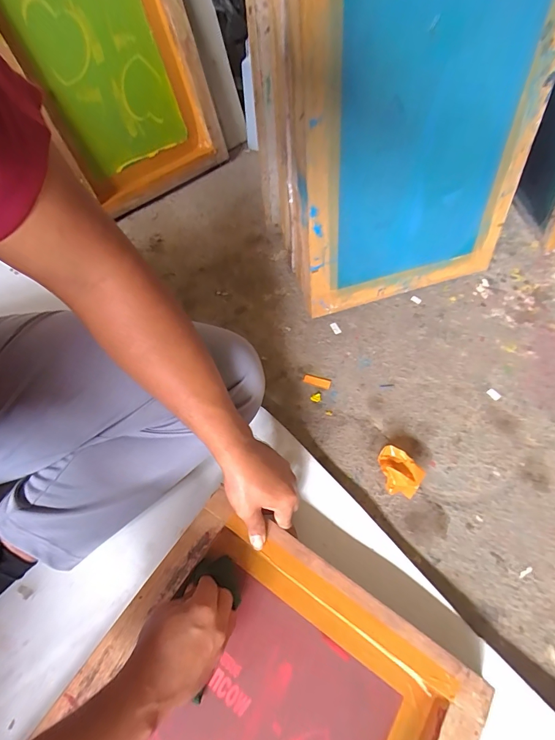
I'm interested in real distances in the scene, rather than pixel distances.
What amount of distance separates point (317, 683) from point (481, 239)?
2.399ft

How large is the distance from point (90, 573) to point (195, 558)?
0.148 m

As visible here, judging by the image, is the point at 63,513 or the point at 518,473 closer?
the point at 63,513

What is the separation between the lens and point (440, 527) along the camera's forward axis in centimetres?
52.0

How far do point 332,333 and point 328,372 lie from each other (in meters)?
0.084

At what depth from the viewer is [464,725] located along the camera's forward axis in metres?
0.380

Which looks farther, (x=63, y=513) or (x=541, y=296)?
(x=541, y=296)

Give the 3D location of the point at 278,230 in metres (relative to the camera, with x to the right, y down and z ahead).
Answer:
(0.002, -0.292, 0.778)

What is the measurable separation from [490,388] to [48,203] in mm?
652

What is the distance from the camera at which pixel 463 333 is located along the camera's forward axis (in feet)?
2.211

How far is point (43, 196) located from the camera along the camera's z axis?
0.282 m

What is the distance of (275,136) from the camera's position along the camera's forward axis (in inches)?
24.72

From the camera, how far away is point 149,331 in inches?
14.30

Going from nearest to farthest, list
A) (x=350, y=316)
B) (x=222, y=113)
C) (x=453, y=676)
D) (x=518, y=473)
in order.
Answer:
(x=453, y=676) < (x=518, y=473) < (x=350, y=316) < (x=222, y=113)

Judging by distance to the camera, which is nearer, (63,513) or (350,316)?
(63,513)

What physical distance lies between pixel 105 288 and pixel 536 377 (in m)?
0.669

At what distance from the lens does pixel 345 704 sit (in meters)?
0.416

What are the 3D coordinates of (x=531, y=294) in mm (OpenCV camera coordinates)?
(485, -145, 713)

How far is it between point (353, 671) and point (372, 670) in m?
0.022

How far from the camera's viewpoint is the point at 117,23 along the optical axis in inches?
26.41

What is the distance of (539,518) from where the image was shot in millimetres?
522

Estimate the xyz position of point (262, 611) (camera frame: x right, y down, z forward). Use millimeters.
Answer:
(-19, 300, 463)

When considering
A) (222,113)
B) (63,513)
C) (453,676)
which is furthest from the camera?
(222,113)
